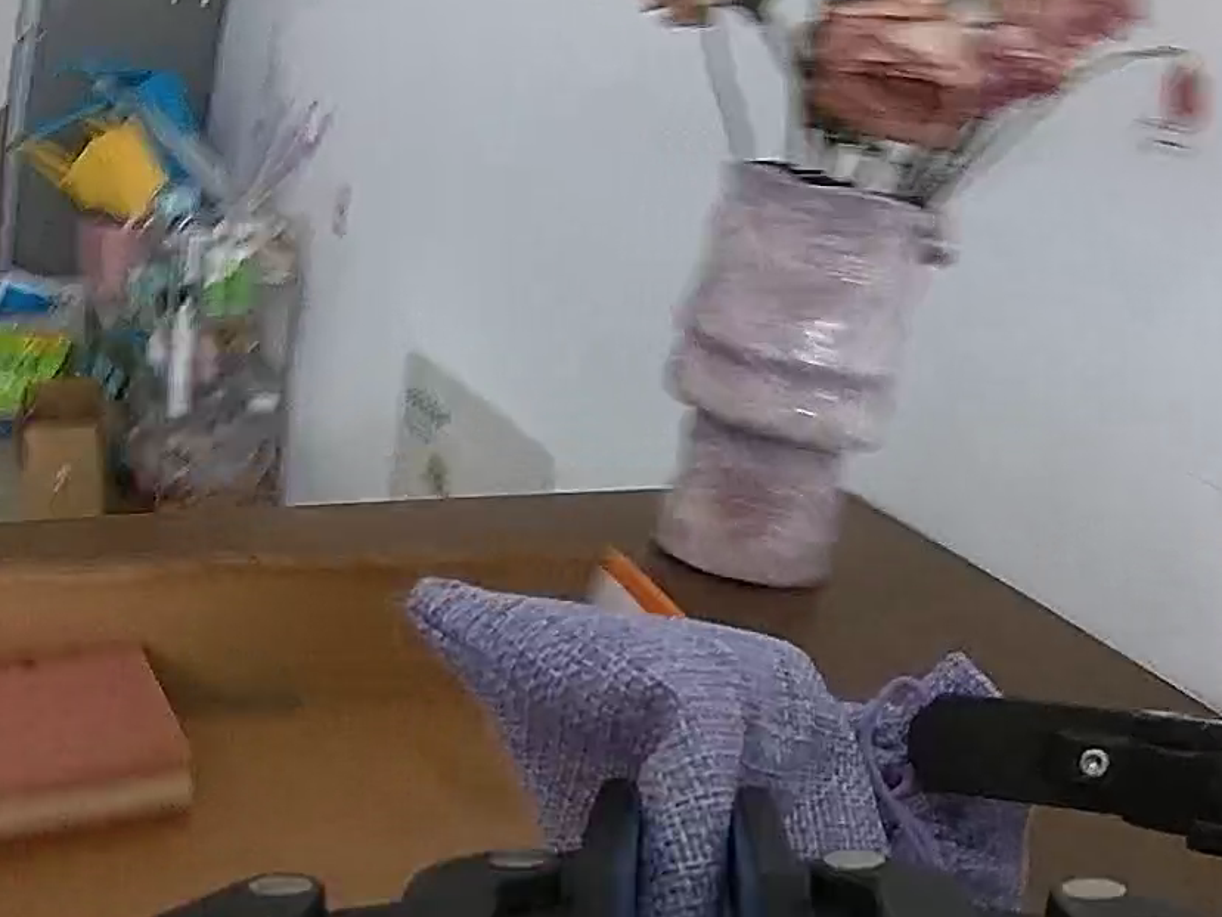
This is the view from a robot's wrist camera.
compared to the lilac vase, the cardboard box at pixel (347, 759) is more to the left in this shot.
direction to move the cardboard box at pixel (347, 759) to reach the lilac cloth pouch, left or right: right
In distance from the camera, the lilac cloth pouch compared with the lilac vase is closer.
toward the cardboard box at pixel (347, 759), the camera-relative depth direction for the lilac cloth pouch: farther
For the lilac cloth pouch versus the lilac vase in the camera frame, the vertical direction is down.
